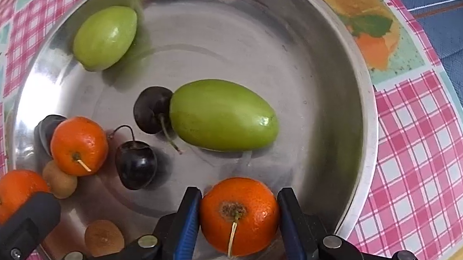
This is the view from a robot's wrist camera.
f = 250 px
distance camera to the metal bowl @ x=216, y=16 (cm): 16.4
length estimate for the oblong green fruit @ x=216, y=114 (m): 0.053
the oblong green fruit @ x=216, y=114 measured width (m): 0.034
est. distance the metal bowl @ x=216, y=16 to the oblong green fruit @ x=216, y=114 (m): 0.086
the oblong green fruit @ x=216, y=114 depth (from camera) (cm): 11.6
